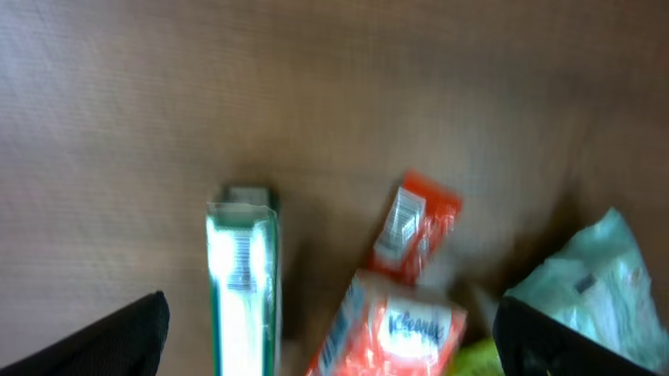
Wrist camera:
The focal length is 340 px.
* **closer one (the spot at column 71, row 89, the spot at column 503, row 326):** spot at column 503, row 326
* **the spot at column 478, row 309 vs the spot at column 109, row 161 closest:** spot at column 109, row 161
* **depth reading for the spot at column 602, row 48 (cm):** 16.2
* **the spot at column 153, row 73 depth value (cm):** 13.1
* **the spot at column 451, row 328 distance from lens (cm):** 14.6
